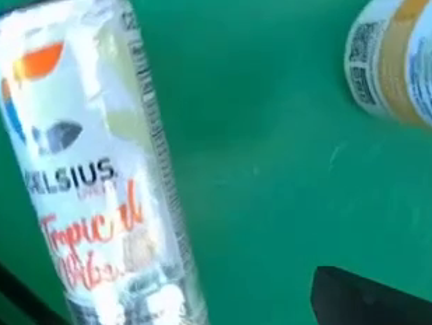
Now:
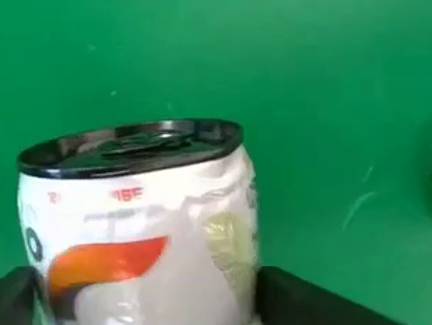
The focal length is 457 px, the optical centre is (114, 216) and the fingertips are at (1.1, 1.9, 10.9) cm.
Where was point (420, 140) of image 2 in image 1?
[334, 34]
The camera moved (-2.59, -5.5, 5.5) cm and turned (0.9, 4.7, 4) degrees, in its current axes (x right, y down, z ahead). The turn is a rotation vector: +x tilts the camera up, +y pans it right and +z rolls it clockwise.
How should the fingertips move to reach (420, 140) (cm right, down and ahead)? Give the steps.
In image 1: (334, 34)
Lens distortion: small
Corrected for the turn = (334, 34) rotated by (-0.9, -4.7, -4) degrees = (276, 35)
Shift in x = 276 - 420 = -144 px
Pixels from centre = 276 - 114 = 162 px
Depth = (focal length × move right - pixels from centre × move ahead) / shift = (457 × (-2.59) - 162 × 5.5) / (-144) = (-1183.63 - 891) / (-144) = -2074.63 / (-144) = 14.4 cm
Right of the camera ≈ 9.8 cm
Down from the camera ≈ -2.4 cm
From the fingertips = (right, down, depth) - fingertips = (9.8, -2.4, 14.4) - (1.1, 1.9, 10.9) = (8.7, -4.3, 3.5) cm
Would closing now pinch that exact spot? no
